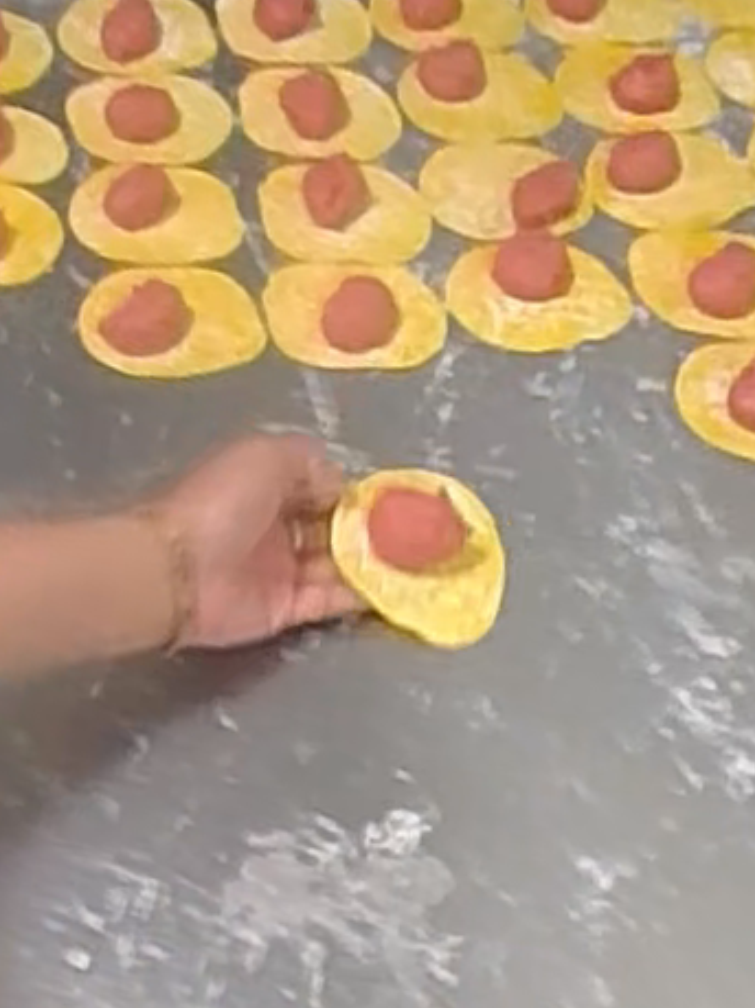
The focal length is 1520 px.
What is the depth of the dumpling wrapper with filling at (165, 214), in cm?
79.3
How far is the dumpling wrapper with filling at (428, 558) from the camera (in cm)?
64.9
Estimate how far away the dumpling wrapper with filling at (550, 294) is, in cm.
76.5
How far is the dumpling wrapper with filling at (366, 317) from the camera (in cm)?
75.5
